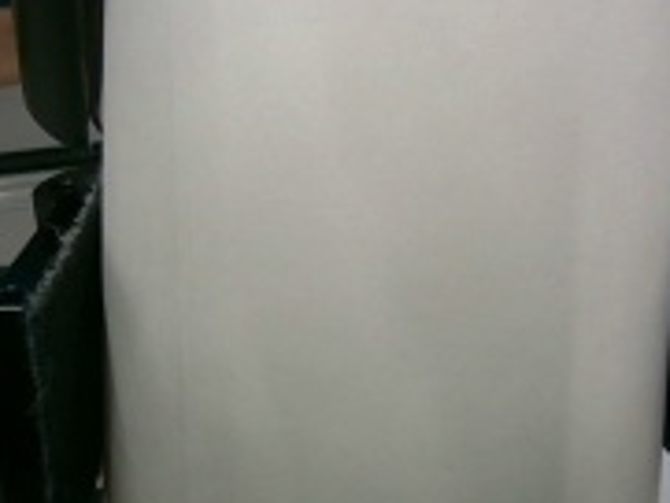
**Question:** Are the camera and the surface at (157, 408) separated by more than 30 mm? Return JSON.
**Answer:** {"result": true}

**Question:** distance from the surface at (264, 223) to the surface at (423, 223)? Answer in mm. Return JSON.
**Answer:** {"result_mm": 12}

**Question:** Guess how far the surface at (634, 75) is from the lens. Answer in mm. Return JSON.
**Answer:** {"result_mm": 64}

